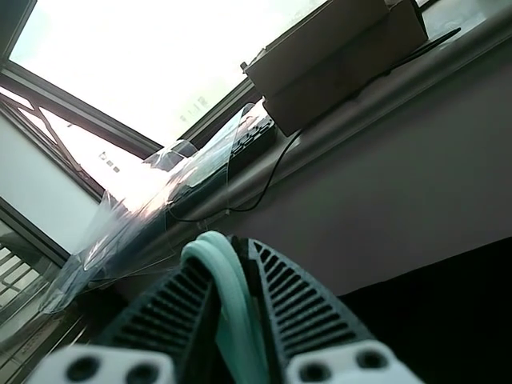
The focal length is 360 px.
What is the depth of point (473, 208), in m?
0.423
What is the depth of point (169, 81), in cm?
84.2
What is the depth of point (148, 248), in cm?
55.8
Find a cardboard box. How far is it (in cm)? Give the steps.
Pixel: (398, 34)
Opposite edges: (337, 52), (363, 86)
Size in the image = sqrt((363 - 337)^2 + (86 - 52)^2) = 43 px
True size ≈ 4.4 cm
Depth = focal length * true size / size in the image = 360 * 4.4 / 43 = 36.8 cm
